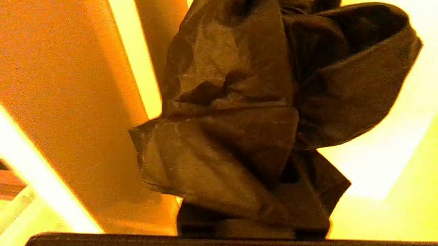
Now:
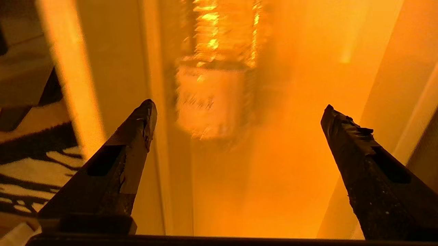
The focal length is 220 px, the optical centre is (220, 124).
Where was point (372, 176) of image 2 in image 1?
on the gripper
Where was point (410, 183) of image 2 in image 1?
on the gripper
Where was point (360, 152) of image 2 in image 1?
on the gripper
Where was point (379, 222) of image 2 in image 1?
on the gripper
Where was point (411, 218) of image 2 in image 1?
on the gripper
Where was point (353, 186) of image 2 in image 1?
on the gripper
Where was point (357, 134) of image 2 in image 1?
on the gripper
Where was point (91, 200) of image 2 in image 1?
on the gripper
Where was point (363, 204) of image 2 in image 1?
on the gripper
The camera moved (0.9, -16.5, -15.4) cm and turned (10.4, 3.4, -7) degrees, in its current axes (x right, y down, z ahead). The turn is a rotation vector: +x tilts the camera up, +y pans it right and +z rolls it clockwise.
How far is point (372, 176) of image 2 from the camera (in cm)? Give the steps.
In image 1: it moves with the camera, so can't triangulate
Depth ≈ 8.1 cm
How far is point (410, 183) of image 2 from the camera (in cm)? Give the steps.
In image 1: it moves with the camera, so can't triangulate
Depth ≈ 7.5 cm
